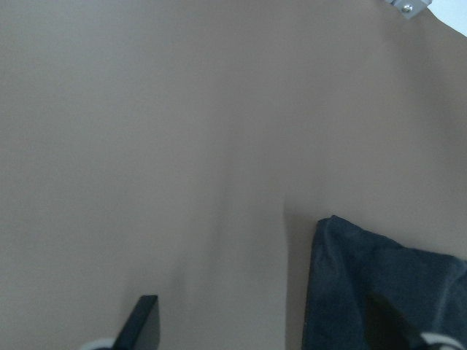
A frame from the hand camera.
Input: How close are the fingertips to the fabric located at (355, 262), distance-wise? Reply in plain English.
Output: Close to 11.1 cm.
